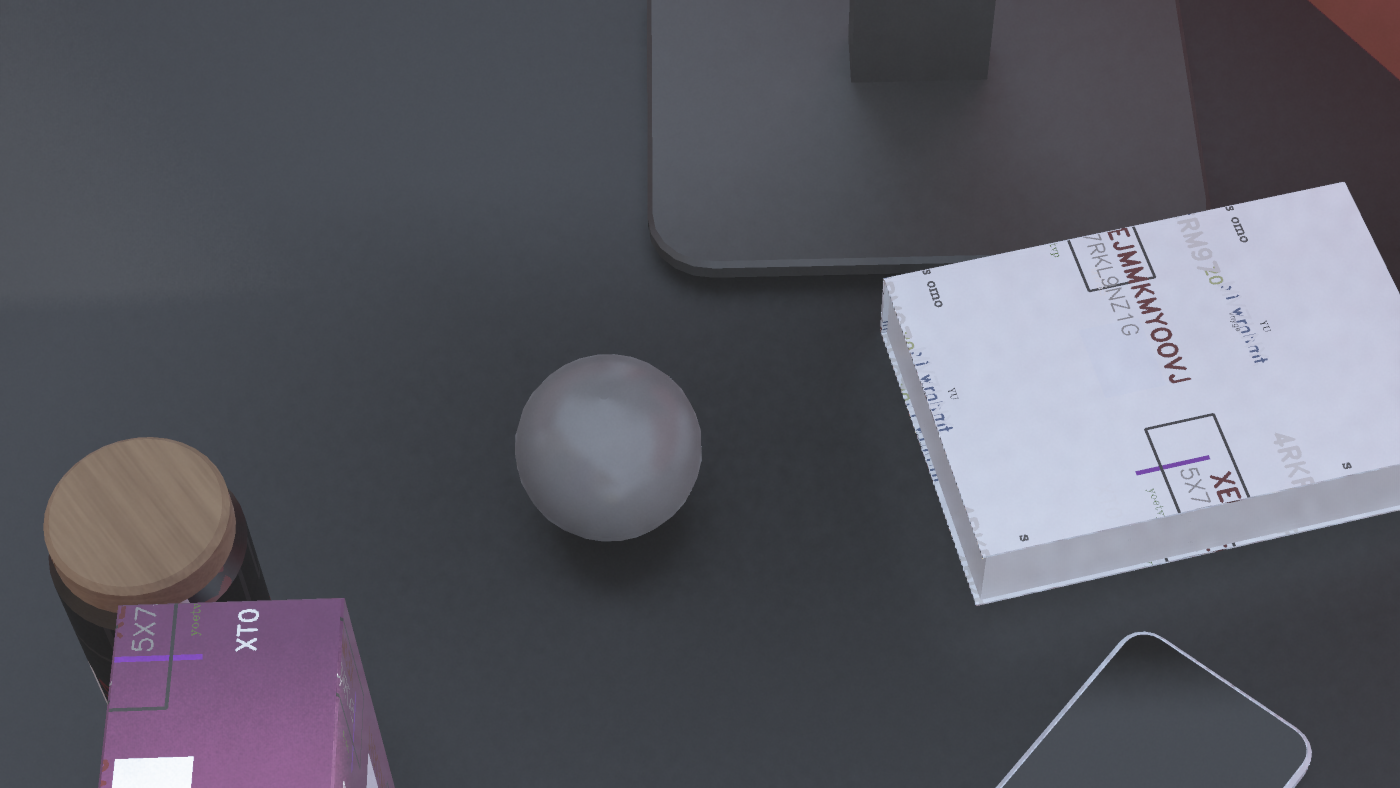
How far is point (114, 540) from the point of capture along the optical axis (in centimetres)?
79.2

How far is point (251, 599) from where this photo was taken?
826mm

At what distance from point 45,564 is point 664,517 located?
22.7 cm

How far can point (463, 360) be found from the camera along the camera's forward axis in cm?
100.0

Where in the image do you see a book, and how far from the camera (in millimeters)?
(1153, 389), 945 millimeters

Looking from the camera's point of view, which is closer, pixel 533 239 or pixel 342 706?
pixel 342 706

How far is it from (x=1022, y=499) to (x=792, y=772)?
0.410 ft

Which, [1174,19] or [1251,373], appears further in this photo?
[1174,19]

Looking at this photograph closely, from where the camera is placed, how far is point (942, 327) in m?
0.962

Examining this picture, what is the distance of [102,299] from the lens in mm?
1019

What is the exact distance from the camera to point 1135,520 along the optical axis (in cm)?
91.4

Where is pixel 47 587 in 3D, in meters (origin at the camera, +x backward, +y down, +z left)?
(-0.948, 0.070, 0.236)

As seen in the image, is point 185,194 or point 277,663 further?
point 185,194

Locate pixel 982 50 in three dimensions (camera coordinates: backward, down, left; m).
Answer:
(-1.046, -0.137, -0.113)

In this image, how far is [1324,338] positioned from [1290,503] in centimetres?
6.6

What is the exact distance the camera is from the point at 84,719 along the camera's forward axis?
0.918m

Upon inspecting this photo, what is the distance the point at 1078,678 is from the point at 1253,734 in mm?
63

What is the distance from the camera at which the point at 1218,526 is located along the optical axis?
934mm
